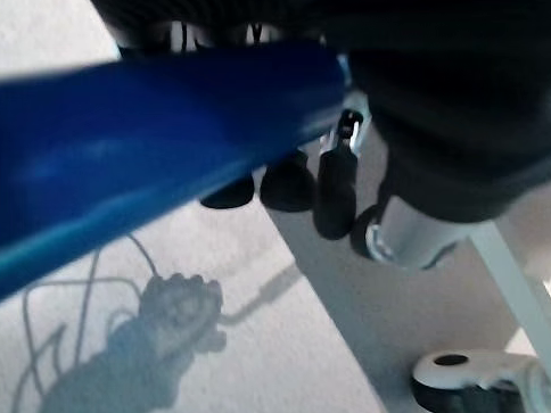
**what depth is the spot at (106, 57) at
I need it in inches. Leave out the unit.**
15.9

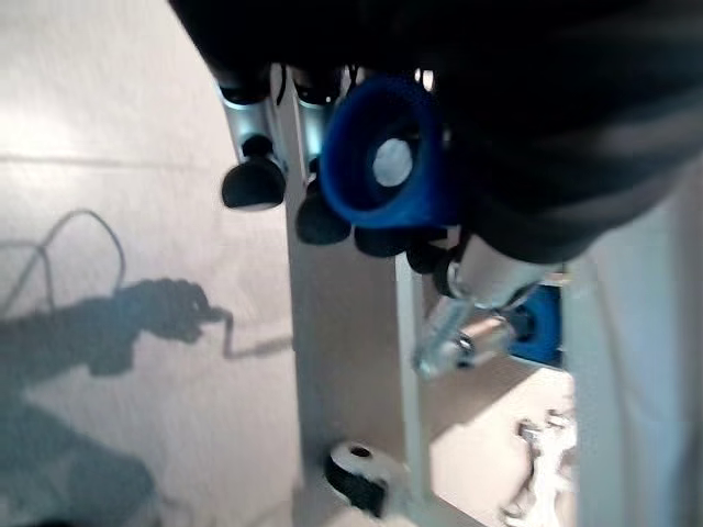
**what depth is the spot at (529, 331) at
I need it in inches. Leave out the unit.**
10.1

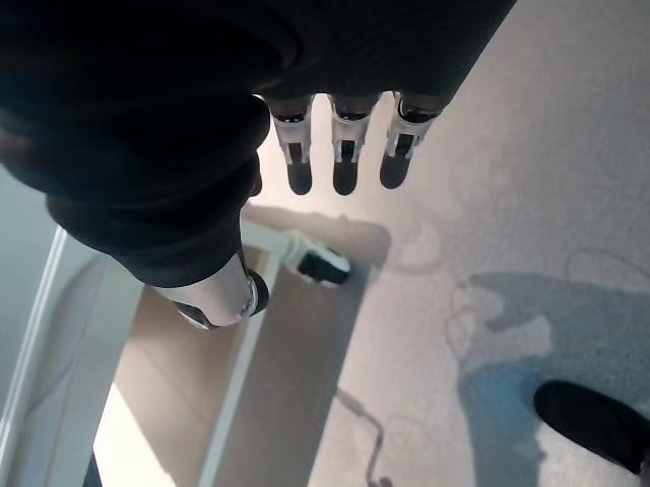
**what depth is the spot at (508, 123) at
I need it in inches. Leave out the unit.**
20.4

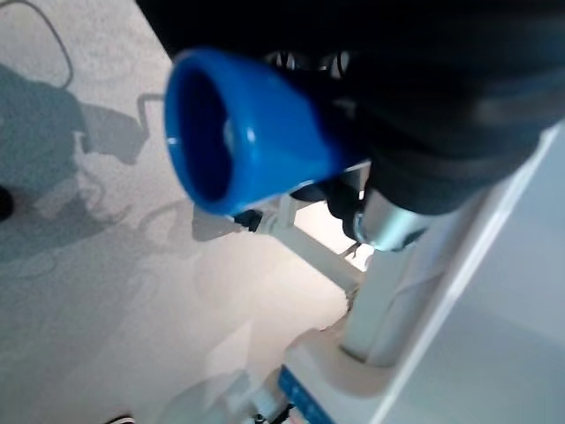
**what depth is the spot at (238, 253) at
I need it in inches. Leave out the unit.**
31.5

